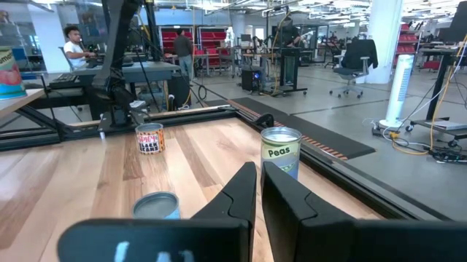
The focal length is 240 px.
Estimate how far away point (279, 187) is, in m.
0.078
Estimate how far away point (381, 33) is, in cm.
437.1
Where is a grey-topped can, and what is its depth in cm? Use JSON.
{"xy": [156, 205], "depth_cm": 35.3}
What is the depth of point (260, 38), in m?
4.932
